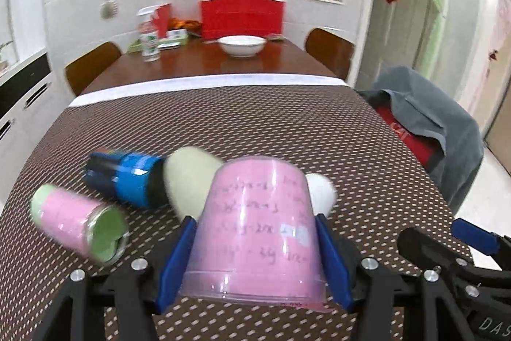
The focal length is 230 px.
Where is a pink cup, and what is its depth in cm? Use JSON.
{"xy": [256, 228], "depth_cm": 8.4}
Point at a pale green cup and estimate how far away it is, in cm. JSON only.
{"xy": [192, 185], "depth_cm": 21.0}
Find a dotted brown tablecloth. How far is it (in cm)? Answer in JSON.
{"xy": [251, 122], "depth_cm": 41.7}
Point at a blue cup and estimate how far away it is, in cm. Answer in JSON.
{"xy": [127, 177], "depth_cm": 22.7}
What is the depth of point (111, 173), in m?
0.230
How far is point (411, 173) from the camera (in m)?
0.332
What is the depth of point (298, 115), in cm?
44.6
